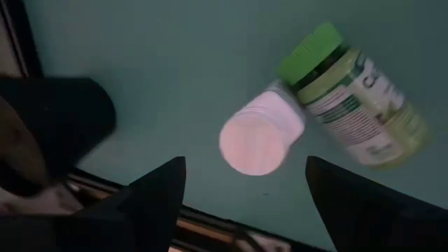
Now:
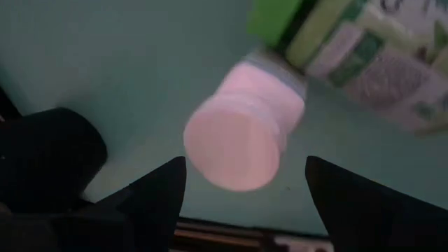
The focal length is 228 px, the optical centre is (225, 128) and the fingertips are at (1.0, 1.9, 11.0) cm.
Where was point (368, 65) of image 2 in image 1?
[348, 115]
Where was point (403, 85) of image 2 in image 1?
[365, 132]
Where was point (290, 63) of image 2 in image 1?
[299, 99]
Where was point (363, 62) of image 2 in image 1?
[346, 113]
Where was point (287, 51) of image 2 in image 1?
[299, 91]
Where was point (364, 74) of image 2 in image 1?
[344, 120]
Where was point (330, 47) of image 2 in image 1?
[328, 99]
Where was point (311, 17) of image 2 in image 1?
[322, 75]
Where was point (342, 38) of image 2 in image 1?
[338, 95]
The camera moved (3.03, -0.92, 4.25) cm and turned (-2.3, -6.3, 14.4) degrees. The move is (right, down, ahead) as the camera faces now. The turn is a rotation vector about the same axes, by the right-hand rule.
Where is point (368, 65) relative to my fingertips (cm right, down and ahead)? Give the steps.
Same point in image 1: (348, 115)
Lens distortion: small
Without the rotation = (348, 115) rotated by (2.3, 6.3, -14.4) degrees = (374, 69)
Shift in x = 374 - 368 = 6 px, too small to triangulate
Depth by eye ≈ 9.6 cm
Right of the camera = (x - centre x) · depth / focal length = (368 - 225) · 9.6 / 228 = 6.0 cm
Down from the camera = (y - centre y) · depth / focal length = (65 - 128) · 9.6 / 228 = -2.7 cm
Offset = (right, down, depth) - fingertips = (6.0, -2.7, 9.6) - (1.0, 1.9, 11.0) = (5.0, -4.6, -1.4) cm
Between the fingers? no
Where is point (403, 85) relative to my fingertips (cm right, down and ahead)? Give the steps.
Same point in image 1: (365, 132)
Lens distortion: small
Without the rotation = (365, 132) rotated by (2.3, 6.3, -14.4) degrees = (397, 82)
Shift in x = 397 - 403 = -6 px, too small to triangulate
Depth by eye ≈ 9.4 cm
Right of the camera = (x - centre x) · depth / focal length = (403 - 225) · 9.4 / 228 = 7.3 cm
Down from the camera = (y - centre y) · depth / focal length = (85 - 128) · 9.4 / 228 = -1.8 cm
Offset = (right, down, depth) - fingertips = (7.3, -1.8, 9.4) - (1.0, 1.9, 11.0) = (6.3, -3.7, -1.6) cm
Between the fingers? no
